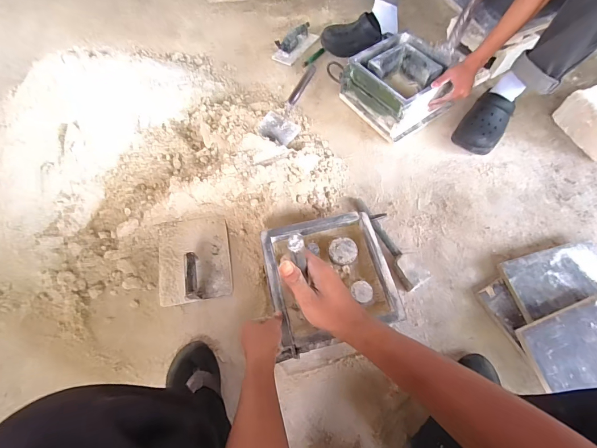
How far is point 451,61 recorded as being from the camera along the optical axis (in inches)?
32.41

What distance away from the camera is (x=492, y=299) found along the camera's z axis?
71.8 cm

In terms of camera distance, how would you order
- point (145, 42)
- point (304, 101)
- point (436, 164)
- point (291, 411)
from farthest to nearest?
1. point (145, 42)
2. point (304, 101)
3. point (436, 164)
4. point (291, 411)

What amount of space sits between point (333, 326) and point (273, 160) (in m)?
0.52

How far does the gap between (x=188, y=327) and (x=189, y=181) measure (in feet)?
1.09

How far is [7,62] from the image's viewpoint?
109.9 centimetres

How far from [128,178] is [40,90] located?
245 mm

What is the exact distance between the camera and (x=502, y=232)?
2.629 ft

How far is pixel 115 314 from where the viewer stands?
0.71 meters

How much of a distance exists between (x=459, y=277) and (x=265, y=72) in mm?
863

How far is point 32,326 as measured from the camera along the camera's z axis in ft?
2.33

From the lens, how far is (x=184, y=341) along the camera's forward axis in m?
0.70

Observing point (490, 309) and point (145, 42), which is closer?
point (490, 309)

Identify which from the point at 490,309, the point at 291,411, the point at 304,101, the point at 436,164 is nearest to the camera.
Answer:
the point at 291,411

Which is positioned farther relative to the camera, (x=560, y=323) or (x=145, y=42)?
(x=145, y=42)

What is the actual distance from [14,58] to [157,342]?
115.7 cm

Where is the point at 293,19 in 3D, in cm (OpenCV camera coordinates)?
(-2.0, -75.0, 116.9)

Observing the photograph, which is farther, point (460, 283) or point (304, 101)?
point (304, 101)

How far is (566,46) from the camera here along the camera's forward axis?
67.0 centimetres

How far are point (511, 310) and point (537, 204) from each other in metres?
0.31

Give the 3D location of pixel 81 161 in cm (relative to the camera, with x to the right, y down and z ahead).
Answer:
(-51.2, -14.8, 75.2)

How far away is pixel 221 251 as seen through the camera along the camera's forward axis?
0.78 metres

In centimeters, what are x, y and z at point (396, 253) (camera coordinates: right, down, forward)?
(23.3, 7.1, 75.7)
